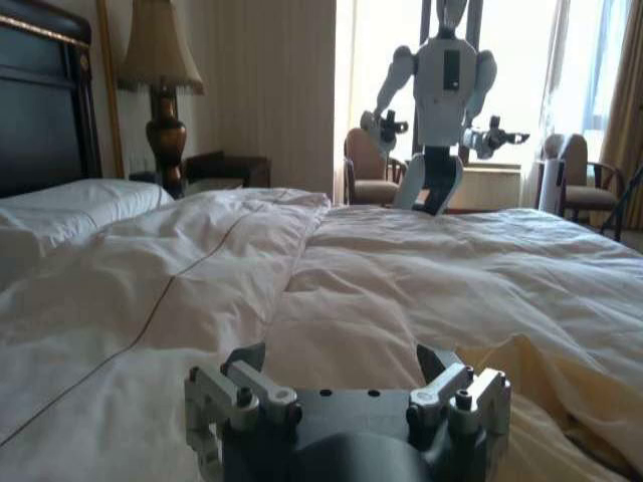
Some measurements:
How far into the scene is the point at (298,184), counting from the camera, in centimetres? 330.9
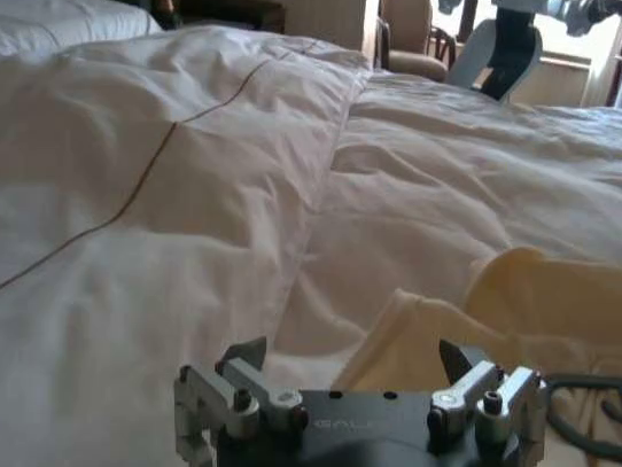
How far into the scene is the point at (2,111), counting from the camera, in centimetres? 46.0
